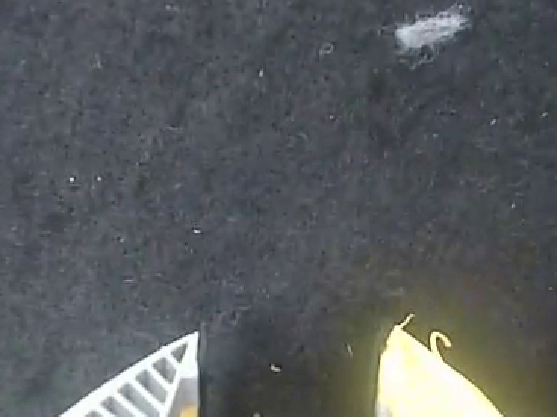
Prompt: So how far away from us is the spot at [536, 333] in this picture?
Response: Approximately 6.1 in

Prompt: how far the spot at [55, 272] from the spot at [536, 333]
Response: Approximately 4.4 in

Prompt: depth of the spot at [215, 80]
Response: Approximately 6.5 in

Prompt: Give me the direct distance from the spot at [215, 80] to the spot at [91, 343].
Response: Approximately 2.7 in

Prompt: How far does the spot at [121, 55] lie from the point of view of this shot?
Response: Approximately 6.6 in

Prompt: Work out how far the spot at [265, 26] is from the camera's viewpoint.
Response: Approximately 6.5 in

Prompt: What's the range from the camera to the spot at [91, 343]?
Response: Approximately 6.4 in

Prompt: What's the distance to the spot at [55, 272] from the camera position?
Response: Approximately 6.4 in

